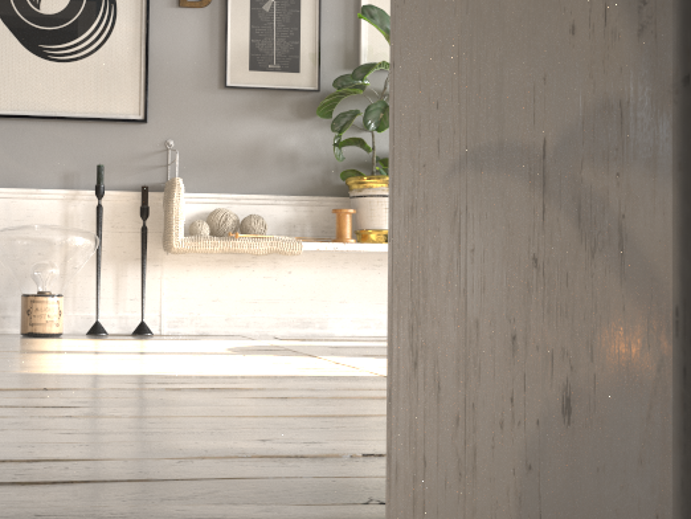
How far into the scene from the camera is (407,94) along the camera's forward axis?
0.89 m

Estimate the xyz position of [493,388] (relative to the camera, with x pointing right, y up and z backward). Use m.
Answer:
(0.09, -0.08, -0.72)

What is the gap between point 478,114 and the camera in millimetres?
750

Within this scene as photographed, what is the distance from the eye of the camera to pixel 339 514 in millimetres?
1175

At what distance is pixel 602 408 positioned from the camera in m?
0.59

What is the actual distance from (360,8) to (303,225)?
0.98 m

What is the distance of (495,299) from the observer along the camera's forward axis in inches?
28.3

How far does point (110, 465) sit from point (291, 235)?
3604mm

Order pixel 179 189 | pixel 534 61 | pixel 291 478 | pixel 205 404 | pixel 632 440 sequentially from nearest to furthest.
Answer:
pixel 632 440 < pixel 534 61 < pixel 291 478 < pixel 205 404 < pixel 179 189

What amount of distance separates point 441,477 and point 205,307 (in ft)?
13.7

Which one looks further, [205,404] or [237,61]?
[237,61]

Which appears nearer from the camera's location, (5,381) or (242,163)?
(5,381)

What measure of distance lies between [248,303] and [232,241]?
0.43m

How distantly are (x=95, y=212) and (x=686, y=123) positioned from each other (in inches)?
175

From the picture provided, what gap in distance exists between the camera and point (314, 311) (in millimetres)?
5044

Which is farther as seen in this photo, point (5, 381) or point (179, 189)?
point (179, 189)

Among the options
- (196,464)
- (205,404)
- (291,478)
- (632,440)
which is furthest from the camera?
(205,404)

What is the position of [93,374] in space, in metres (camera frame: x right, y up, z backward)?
(-0.61, -0.28, -2.80)

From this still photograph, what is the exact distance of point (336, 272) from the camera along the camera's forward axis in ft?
16.6

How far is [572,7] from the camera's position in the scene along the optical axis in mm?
625

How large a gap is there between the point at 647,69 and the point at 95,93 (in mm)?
4439

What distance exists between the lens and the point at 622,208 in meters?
0.57

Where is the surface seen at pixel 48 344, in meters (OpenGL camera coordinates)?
(-1.02, -0.29, -3.94)
